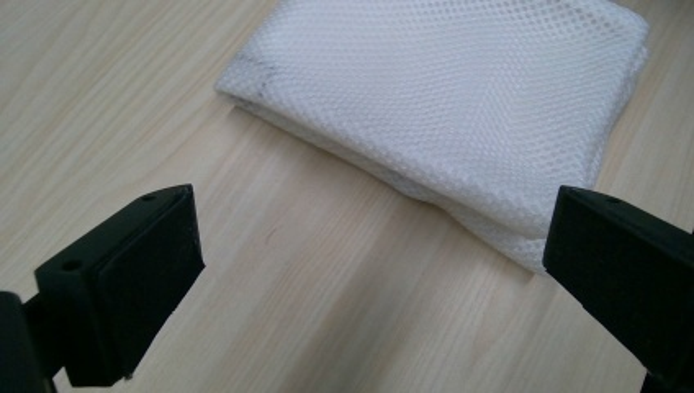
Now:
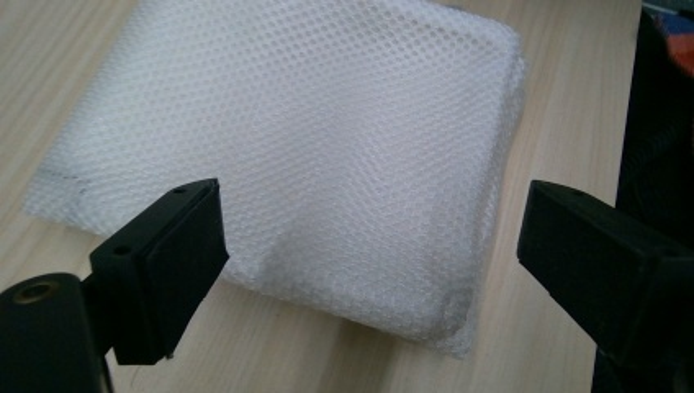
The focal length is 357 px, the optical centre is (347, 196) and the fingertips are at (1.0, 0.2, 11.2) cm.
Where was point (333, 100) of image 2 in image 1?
[475, 50]
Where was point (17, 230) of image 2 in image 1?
[190, 108]
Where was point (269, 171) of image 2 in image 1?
[416, 93]
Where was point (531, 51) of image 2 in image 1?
[650, 45]
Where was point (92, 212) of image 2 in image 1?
[274, 92]
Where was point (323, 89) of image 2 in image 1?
[467, 40]
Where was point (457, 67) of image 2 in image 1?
[586, 44]
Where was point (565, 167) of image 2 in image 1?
[662, 154]
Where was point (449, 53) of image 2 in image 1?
[581, 31]
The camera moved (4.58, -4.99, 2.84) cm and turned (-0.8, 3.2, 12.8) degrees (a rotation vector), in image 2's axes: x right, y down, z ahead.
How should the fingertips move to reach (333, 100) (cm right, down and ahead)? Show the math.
In image 1: (475, 50)
Lens distortion: small
With the camera's turn undone = (475, 50) rotated by (0.8, -3.2, -12.8) degrees = (418, 24)
Disparity in x = 418 - 333 = 85 px
Pixels from centre = 418 - 347 = 71 px
Depth = (focal length * move right - pixels from centre * move ahead) / disparity = (357 * 4.58 - 71 * 2.84) / 85 = (1635.06 - 201.64) / 85 = 1433.42 / 85 = 16.9 cm
Right of the camera = (x - centre x) * depth / focal length = (333 - 347) * 16.9 / 357 = -0.7 cm
Down from the camera = (y - centre y) * depth / focal length = (100 - 196) * 16.9 / 357 = -4.5 cm
Offset = (right, down, depth) - fingertips = (-0.7, -4.5, 16.9) - (1.0, 0.2, 11.2) = (-1.7, -4.7, 5.7) cm
Would closing now pinch that exact spot? no
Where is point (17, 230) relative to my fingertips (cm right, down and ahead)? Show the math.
In image 1: (190, 108)
Lens distortion: small
With the camera's turn undone = (190, 108) rotated by (0.8, -3.2, -12.8) degrees = (148, 141)
Disparity in x = 148 - 17 = 131 px
Pixels from centre = 148 - 347 = -199 px
Depth = (focal length * move right - pixels from centre * move ahead) / disparity = (357 * 4.58 - (-199) * 2.84) / 131 = (1635.06 - (-565.16)) / 131 = 2200.22 / 131 = 16.8 cm
Right of the camera: about -15.7 cm
Down from the camera: about 1.6 cm
Offset = (right, down, depth) - fingertips = (-15.7, 1.6, 16.8) - (1.0, 0.2, 11.2) = (-16.7, 1.4, 5.6) cm
Would closing now pinch that exact spot? no
